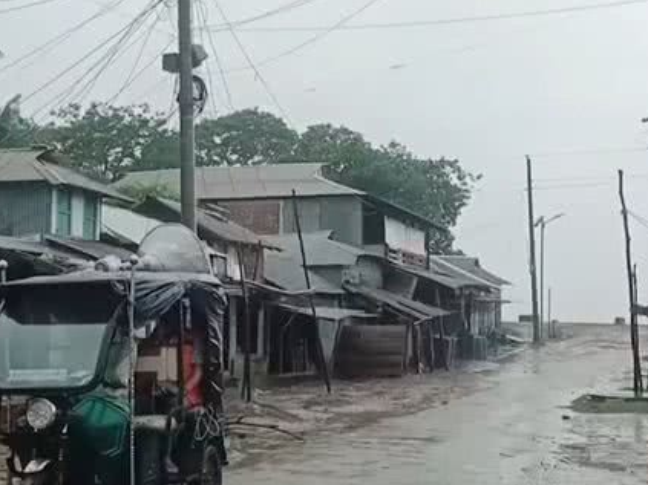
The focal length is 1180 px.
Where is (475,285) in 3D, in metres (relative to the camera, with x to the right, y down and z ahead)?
(7.80, 2.21, 61.97)

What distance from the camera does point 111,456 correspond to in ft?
31.9

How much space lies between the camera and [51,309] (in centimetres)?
1024

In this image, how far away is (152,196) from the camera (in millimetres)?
33787

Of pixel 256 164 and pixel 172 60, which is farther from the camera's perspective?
pixel 256 164

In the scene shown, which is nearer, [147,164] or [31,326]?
[31,326]

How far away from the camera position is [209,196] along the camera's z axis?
50549 millimetres

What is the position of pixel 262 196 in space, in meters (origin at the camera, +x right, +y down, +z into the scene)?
(-2.58, -1.93, 49.55)

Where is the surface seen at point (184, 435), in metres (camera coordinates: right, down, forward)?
(-1.31, 1.82, 11.08)

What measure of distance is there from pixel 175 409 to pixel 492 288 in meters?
60.6

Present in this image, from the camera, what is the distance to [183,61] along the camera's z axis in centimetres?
2023

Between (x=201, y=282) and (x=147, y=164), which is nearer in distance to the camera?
(x=201, y=282)

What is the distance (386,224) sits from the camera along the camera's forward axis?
2087 inches

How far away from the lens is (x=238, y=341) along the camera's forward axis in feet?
120

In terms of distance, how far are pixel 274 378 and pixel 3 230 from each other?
43.9 ft

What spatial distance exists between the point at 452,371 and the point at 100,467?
40143 mm

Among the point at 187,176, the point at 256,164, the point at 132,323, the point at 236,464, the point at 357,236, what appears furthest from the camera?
the point at 256,164

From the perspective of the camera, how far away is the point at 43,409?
9.29m

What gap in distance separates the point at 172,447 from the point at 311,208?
1623 inches

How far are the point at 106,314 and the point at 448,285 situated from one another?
44.6 meters

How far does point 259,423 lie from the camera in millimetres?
22568

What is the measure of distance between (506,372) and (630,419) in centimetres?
2270

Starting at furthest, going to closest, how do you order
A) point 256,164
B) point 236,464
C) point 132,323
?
1. point 256,164
2. point 236,464
3. point 132,323
